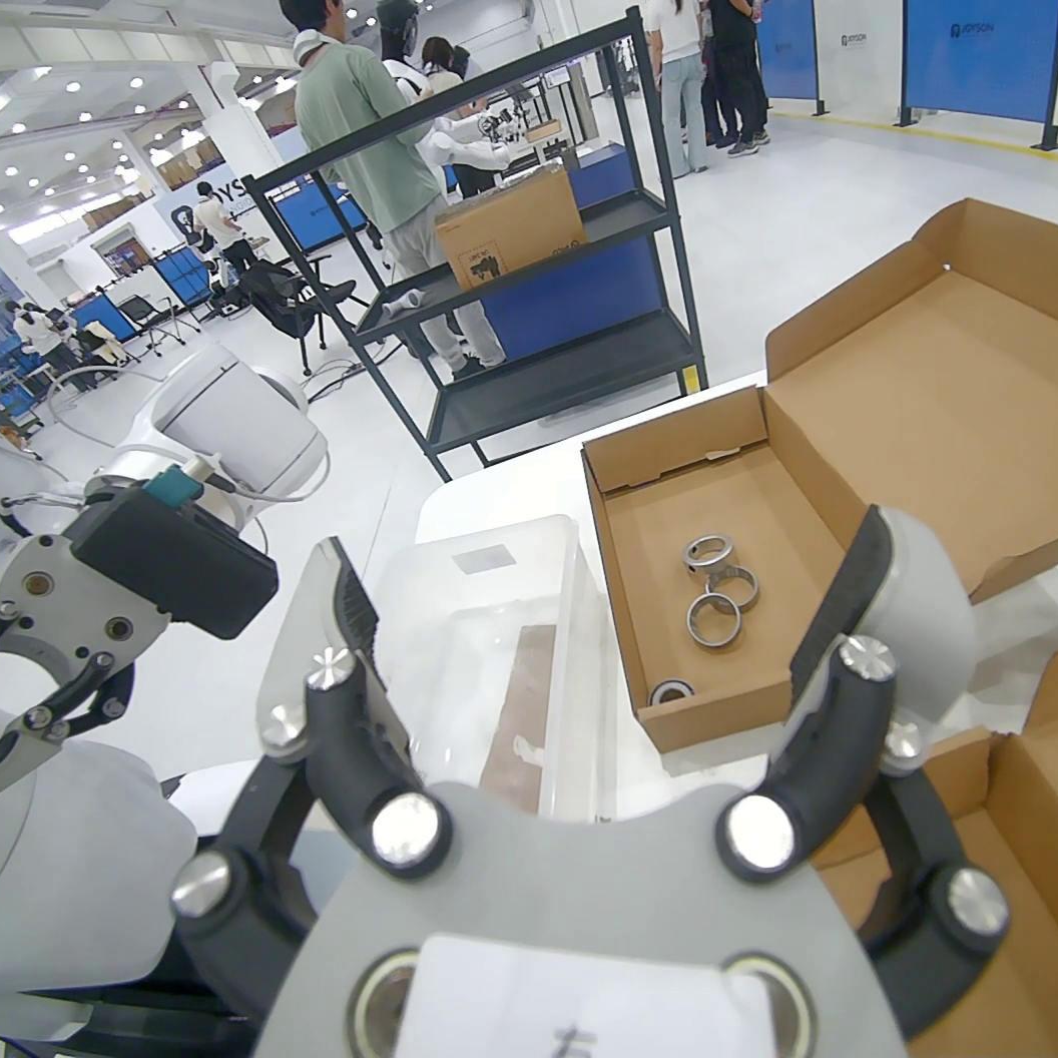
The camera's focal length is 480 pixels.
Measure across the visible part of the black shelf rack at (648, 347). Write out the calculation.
Actual span ≈ 74.9 cm
Edges: (439, 94), (576, 405)
Span in pixels = √((576 − 439)² + (405 − 94)²) = 340 px
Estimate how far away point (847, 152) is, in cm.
344.0
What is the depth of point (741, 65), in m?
3.854
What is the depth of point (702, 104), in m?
4.176
